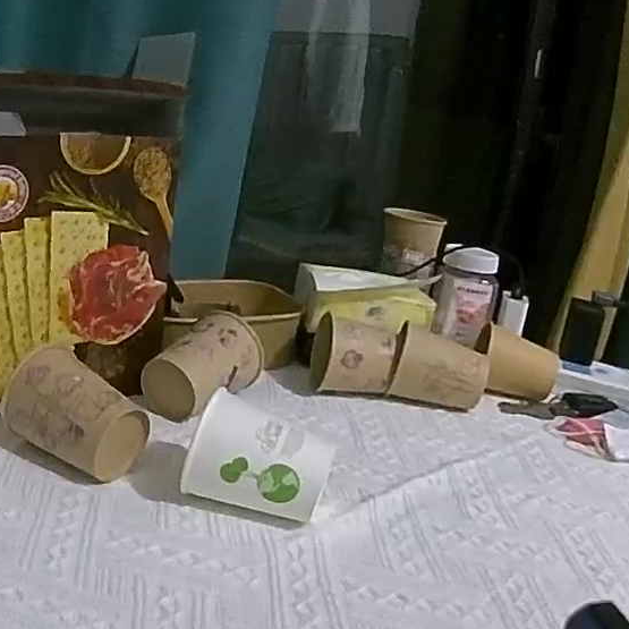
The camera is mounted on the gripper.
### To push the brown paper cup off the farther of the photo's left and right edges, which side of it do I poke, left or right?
left

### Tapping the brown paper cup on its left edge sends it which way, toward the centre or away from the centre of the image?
toward the centre

